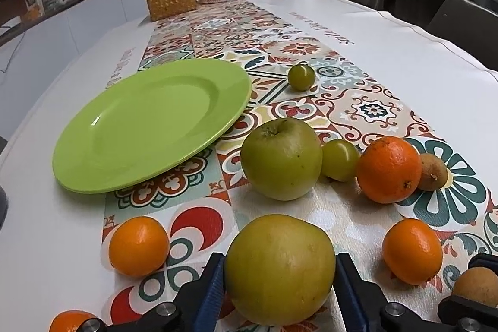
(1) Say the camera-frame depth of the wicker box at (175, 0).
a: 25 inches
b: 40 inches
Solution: a: 25 inches
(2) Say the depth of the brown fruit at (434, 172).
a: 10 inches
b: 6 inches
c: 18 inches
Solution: b: 6 inches
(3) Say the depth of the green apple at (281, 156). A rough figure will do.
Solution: 6 inches.
